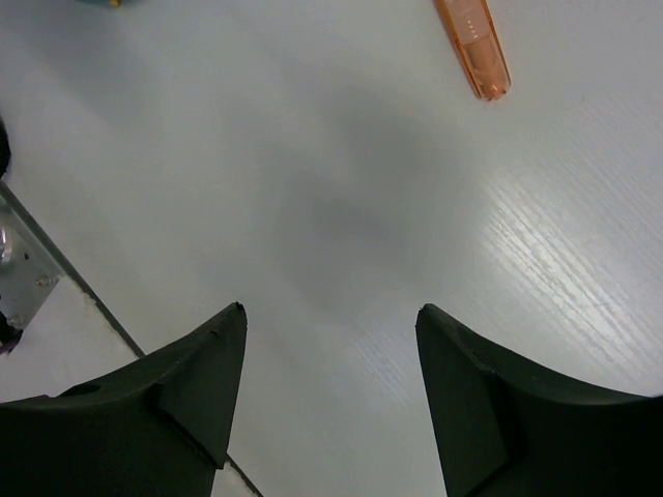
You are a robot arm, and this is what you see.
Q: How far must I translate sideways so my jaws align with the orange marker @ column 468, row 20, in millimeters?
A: Right: 84 millimeters.
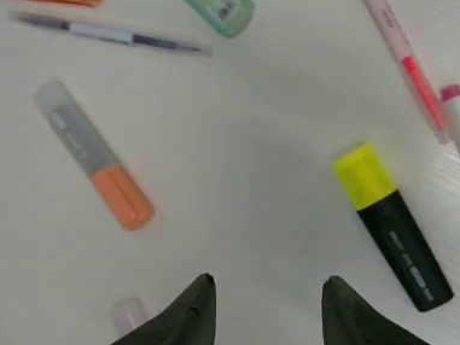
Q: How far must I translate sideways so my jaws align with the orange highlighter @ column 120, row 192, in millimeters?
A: Left: 101 millimeters.
